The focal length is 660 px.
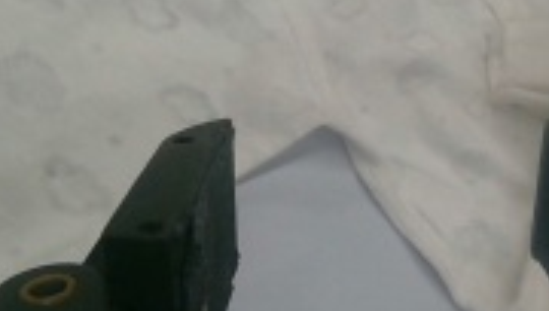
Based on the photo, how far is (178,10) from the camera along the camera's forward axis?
0.713 feet

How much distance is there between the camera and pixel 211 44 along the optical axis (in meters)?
0.217

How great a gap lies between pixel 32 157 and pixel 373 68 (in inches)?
4.58

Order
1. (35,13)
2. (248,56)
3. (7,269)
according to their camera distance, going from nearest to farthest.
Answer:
(7,269)
(35,13)
(248,56)

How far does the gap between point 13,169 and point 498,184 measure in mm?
162

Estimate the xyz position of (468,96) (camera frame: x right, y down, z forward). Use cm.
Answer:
(7.5, -2.3, 25.0)

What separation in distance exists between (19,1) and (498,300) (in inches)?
6.92

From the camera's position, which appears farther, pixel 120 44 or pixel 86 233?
pixel 120 44

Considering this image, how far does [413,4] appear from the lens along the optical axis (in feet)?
0.862

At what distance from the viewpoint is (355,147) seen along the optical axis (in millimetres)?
221

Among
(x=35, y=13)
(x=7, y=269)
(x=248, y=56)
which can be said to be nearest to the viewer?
(x=7, y=269)

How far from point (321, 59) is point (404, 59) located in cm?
3.2

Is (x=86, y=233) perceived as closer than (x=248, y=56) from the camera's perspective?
Yes

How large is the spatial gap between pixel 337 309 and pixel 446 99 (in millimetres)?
94

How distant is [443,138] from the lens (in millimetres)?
235

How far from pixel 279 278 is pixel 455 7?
147mm

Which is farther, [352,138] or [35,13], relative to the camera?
[352,138]

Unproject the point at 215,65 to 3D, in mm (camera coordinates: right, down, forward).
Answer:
(-18, -29, 214)

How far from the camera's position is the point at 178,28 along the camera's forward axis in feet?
0.704

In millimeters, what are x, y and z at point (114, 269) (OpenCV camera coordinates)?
(-18, 13, 75)

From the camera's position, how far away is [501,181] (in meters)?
0.239

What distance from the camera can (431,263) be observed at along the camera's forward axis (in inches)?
8.42

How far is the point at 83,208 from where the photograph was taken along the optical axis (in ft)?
0.587
